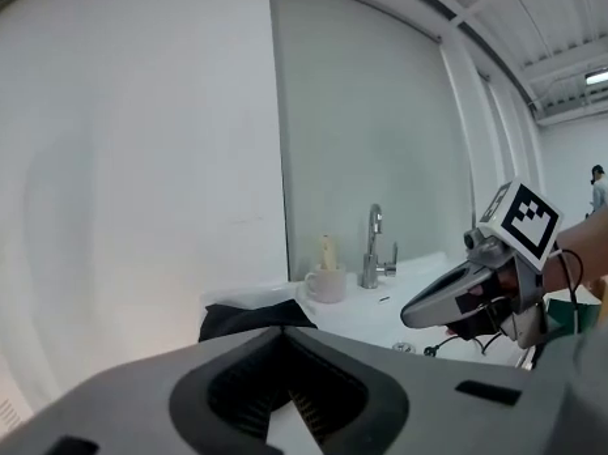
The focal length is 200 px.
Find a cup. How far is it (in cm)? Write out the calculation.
Location: (324, 285)
Edges: (305, 284), (345, 284)
Span in the image = 345 - 305 = 40 px
Physical span ≈ 10.9 cm
Depth = focal length * physical span / span in the image = 200 * 10.9 / 40 = 54.5 cm
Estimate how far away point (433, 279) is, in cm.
60.2
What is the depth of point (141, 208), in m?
0.458
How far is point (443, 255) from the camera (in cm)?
77.1
